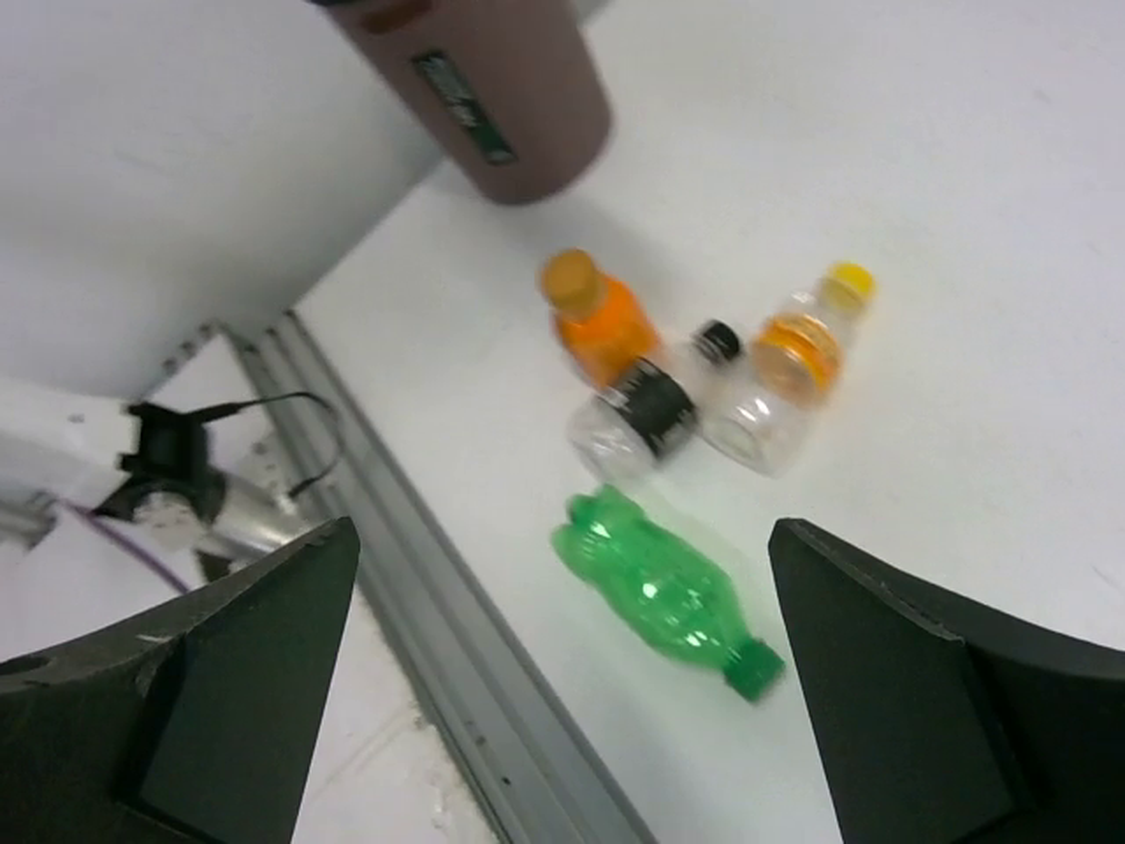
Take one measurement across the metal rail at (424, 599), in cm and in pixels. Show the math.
Physical span ~ 8.5 cm
Edges: (381, 629), (470, 568)
Span in pixels = sqrt((470 - 381)**2 + (629 - 568)**2) = 108 px
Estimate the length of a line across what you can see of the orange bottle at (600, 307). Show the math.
Physical span ~ 5.8 cm
Edges: (557, 338), (627, 289)
Span in pixels = sqrt((627 - 557)**2 + (338 - 289)**2) = 85 px
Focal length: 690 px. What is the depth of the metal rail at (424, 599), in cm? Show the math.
Depth = focal length * physical span / span in pixels = 690 * 8.5 / 108 = 54.3 cm
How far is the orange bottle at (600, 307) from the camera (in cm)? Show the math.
Depth = focal length * physical span / span in pixels = 690 * 5.8 / 85 = 47.1 cm
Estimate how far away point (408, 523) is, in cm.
56.1
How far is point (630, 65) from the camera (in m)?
0.696
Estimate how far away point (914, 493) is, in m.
0.407
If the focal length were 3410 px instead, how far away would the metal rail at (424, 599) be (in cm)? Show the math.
Depth = focal length * physical span / span in pixels = 3410 * 8.5 / 108 = 268.4 cm
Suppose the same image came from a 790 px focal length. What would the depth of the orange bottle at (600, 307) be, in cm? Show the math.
Depth = focal length * physical span / span in pixels = 790 * 5.8 / 85 = 53.9 cm
